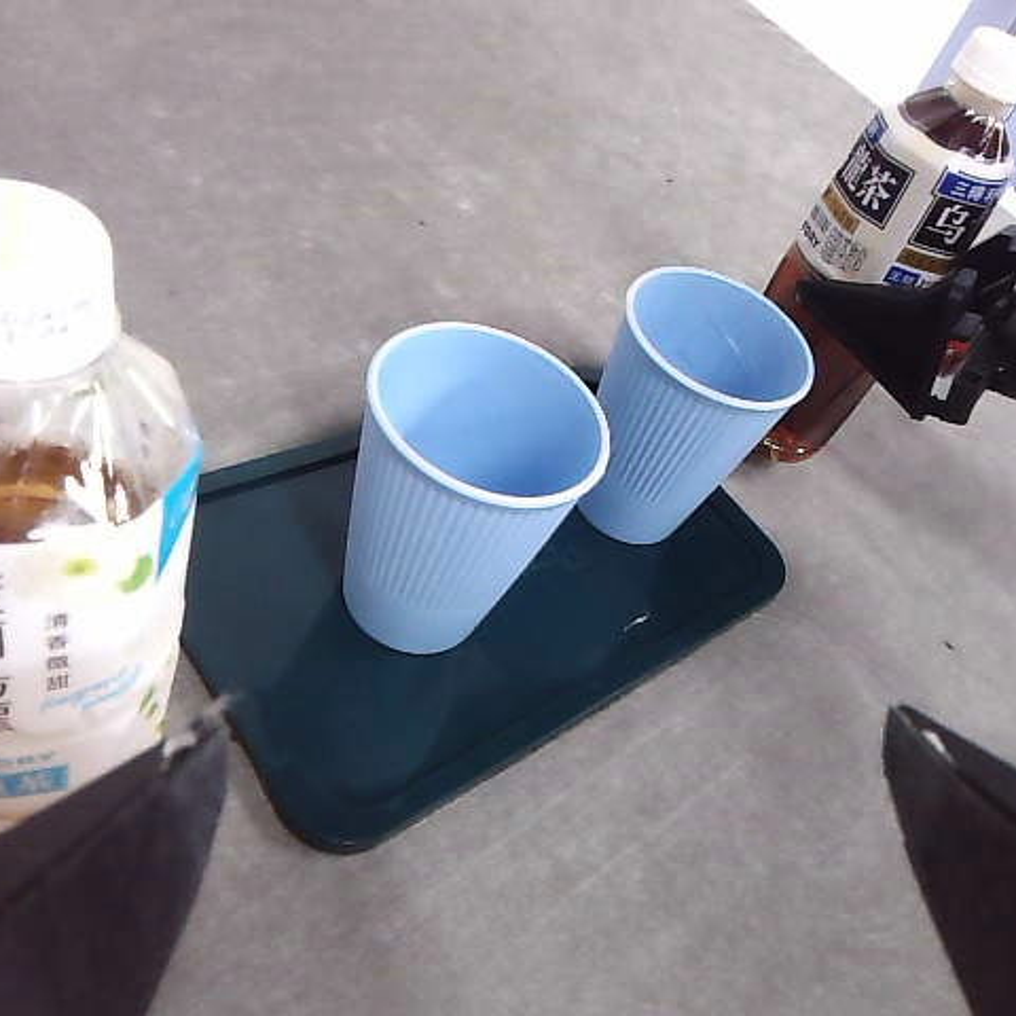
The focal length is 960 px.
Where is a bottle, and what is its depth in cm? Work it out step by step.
Position in the image: (919, 180)
Edges: (822, 199), (940, 278)
Size in pixels = √((940 − 822)² + (278 − 199)²) = 142 px
Real size ≈ 6.2 cm
Distance from the camera = focal length × real size / size in pixels = 960 × 6.2 / 142 = 41.9 cm
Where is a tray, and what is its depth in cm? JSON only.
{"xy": [360, 735], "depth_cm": 34.4}
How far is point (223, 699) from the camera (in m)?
0.332
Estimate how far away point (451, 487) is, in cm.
28.9
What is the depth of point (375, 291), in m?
0.509
